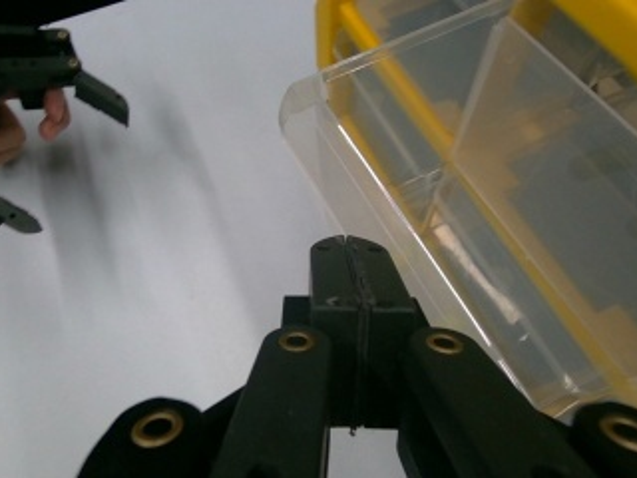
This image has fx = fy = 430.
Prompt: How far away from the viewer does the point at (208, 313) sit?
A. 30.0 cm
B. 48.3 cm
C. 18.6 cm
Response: A

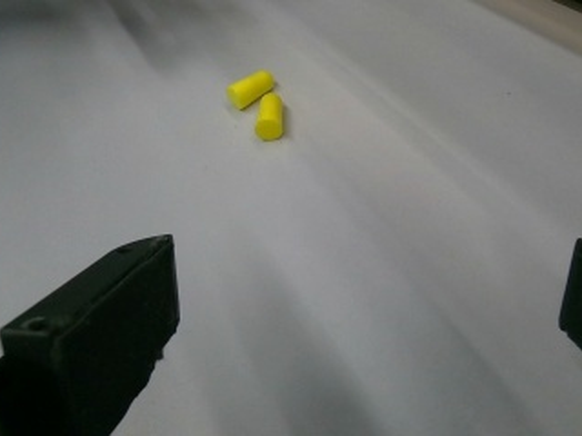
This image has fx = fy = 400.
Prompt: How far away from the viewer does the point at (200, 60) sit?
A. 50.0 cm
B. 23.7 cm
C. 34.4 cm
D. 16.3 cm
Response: B

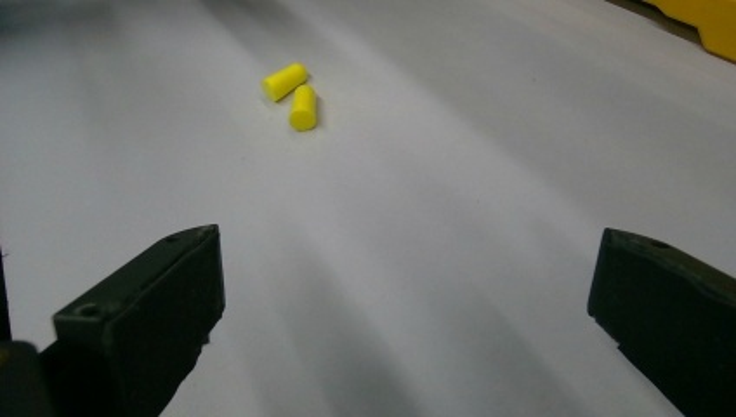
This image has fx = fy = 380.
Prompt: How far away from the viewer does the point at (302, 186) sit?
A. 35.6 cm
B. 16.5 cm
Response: B

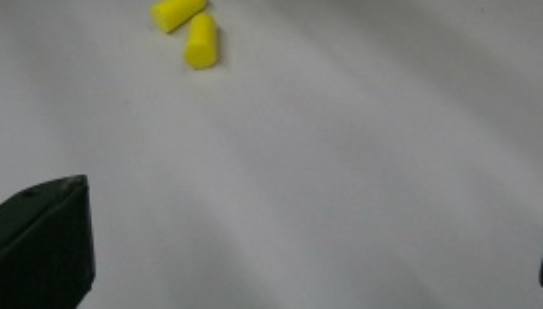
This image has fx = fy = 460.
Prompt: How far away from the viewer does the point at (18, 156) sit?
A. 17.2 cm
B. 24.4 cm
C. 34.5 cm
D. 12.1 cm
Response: A

